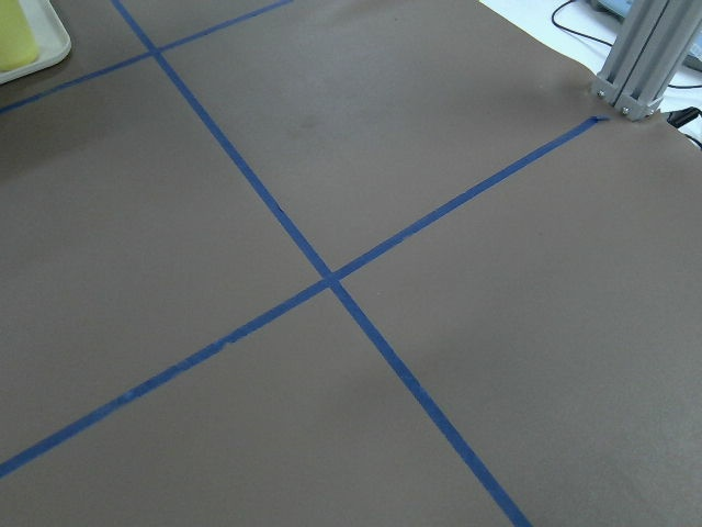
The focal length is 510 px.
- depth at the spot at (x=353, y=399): 38.9 cm
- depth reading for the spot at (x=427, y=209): 48.7 cm
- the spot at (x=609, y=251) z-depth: 45.8 cm
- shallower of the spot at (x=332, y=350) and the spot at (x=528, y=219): The spot at (x=332, y=350)
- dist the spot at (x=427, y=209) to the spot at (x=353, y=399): 19.8 cm
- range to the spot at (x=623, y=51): 51.0 cm
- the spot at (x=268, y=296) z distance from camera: 43.8 cm
